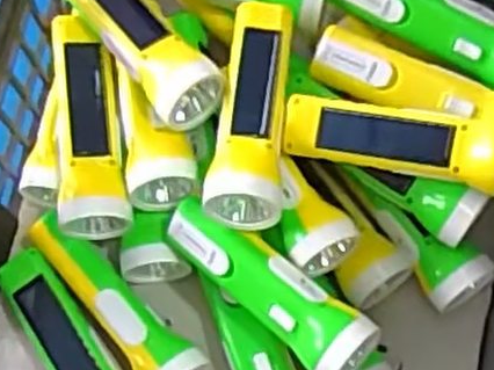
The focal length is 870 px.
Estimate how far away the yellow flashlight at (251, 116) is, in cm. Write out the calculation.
Edges: (277, 4), (239, 230)
Real size: about 16.3 cm
Apparent size = sqrt((277 - 239)^2 + (230 - 4)^2) = 229 px
Distance = focal length * real size / apparent size = 870 * 16.3 / 229 = 61.9 cm
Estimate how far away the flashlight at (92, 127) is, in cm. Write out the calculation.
Edges: (78, 16), (84, 239)
Real size: about 16.7 cm
Apparent size = sqrt((84 - 78)^2 + (239 - 16)^2) = 223 px
Distance = focal length * real size / apparent size = 870 * 16.7 / 223 = 65.2 cm
